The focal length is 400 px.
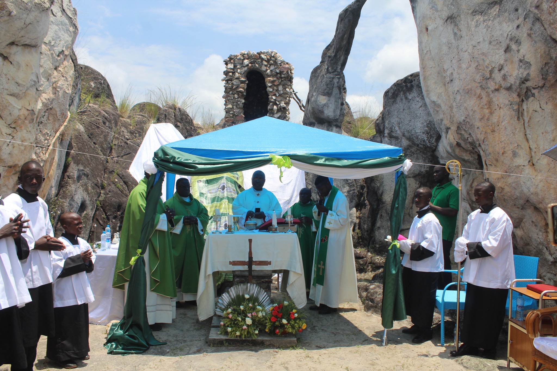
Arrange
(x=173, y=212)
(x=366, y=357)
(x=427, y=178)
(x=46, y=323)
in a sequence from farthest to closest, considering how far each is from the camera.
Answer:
(x=427, y=178) → (x=173, y=212) → (x=366, y=357) → (x=46, y=323)

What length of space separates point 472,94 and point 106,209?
7734 millimetres

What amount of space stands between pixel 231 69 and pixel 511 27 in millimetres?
11397

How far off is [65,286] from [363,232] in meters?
7.38

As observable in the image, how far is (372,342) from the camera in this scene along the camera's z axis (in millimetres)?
4723

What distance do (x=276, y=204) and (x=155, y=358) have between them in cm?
308

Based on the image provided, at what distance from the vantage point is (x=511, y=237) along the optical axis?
4113 millimetres

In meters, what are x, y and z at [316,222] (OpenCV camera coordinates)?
(0.60, 0.59, 6.32)

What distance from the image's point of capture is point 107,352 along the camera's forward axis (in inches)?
168

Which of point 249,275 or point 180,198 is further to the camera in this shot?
point 180,198

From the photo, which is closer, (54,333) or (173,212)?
(54,333)

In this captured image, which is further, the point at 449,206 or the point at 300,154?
the point at 449,206

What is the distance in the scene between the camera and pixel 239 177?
29.8 feet

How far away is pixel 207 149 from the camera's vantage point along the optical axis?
4.89 m

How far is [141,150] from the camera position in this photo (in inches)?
299

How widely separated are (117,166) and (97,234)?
1856 mm

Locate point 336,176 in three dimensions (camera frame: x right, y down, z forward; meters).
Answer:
(0.73, -0.11, 5.07)

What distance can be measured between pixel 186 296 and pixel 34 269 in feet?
9.35

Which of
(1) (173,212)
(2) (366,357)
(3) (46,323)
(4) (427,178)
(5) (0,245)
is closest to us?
(5) (0,245)

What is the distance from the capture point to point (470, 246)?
160 inches

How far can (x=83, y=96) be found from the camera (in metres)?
9.81

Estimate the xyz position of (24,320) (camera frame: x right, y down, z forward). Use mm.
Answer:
(-2109, 1125, 3297)

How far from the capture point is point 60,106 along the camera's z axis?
6.26m
